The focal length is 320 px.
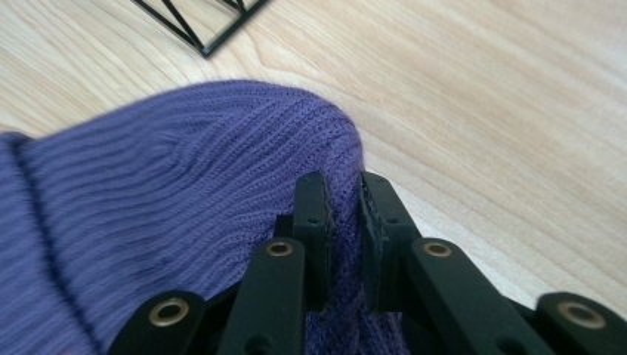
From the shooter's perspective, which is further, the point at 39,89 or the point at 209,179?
the point at 39,89

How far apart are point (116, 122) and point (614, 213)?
23.4 cm

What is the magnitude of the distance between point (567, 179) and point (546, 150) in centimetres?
1.5

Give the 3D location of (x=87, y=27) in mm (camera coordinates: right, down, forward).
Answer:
(-138, -92, 196)

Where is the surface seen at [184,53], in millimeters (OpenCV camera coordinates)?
(-73, -70, 182)

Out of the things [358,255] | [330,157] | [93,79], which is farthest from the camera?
[93,79]

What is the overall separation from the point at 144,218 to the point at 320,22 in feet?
0.446

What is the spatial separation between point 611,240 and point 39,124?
11.20 inches

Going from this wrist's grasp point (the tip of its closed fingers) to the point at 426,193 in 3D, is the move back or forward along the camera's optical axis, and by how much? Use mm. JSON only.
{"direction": "forward", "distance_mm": 32}

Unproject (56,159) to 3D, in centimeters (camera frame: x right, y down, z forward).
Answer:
(-13.0, -0.9, 16.2)

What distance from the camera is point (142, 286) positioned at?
13.0 centimetres

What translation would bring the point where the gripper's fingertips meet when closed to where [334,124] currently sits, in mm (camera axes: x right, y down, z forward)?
(0, -29, 23)

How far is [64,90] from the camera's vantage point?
18.3cm

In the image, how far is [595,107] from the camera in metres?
0.148

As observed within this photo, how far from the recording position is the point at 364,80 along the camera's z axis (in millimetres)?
165

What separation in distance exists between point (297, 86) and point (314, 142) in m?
0.048

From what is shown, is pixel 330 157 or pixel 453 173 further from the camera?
pixel 453 173

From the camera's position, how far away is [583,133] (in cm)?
14.5

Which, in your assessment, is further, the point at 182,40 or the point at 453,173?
the point at 182,40

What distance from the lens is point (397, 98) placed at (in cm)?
16.0

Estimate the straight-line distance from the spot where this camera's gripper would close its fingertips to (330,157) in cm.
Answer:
1.8

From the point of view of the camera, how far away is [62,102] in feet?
0.592

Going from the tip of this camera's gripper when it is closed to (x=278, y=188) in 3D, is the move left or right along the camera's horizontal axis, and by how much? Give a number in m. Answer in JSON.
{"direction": "left", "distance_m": 0.023}

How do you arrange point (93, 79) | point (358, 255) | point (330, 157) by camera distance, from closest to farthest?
point (358, 255)
point (330, 157)
point (93, 79)

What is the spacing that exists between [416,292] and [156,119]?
0.482 feet

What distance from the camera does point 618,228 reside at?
133 mm

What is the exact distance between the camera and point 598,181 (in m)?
0.139
